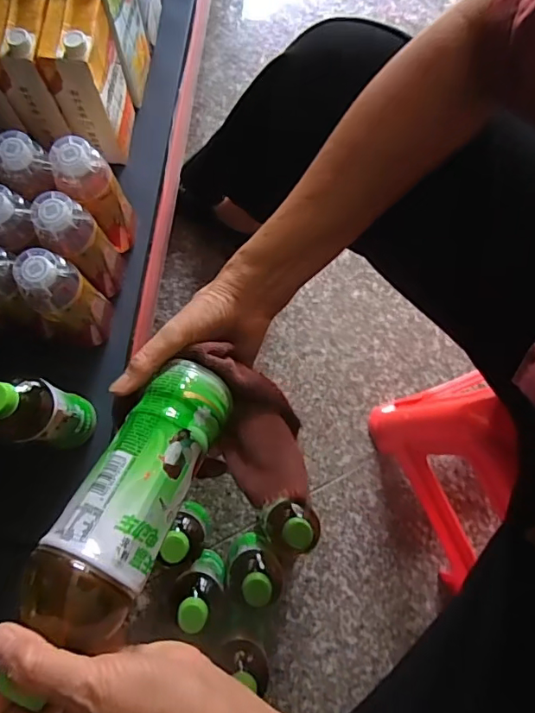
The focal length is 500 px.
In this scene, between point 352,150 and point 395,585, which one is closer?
point 352,150

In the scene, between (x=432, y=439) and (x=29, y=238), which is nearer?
(x=29, y=238)

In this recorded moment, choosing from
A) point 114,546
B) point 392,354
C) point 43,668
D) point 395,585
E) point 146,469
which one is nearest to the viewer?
point 43,668

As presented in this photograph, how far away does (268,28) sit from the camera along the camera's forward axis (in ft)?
3.28

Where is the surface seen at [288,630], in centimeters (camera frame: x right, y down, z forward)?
(2.7, 39.9, 74.6)

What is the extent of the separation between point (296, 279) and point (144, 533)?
0.20 m

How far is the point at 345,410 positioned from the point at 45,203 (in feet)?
1.75

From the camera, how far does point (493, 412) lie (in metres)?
0.54

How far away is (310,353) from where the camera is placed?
828mm

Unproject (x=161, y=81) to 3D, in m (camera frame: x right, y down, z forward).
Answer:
(-0.182, -0.468, 0.812)

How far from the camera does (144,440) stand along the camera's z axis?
311 millimetres

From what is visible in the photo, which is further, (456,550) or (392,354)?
(392,354)

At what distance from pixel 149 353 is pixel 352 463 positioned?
1.752 feet

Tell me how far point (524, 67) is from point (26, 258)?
44.6 centimetres

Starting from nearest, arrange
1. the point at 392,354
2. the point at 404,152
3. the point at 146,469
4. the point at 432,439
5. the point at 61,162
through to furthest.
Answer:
the point at 146,469, the point at 404,152, the point at 61,162, the point at 432,439, the point at 392,354

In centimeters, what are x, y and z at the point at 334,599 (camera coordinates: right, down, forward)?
(9.3, 35.4, 75.2)

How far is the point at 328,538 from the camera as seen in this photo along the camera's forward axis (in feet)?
2.53

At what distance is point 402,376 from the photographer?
83.7cm

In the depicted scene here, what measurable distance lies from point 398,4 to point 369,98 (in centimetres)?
94.1

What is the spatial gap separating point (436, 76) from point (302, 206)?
11.1cm

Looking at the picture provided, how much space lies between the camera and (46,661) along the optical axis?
23.6 cm

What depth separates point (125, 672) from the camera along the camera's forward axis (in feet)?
0.82

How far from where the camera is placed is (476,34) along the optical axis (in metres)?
0.30
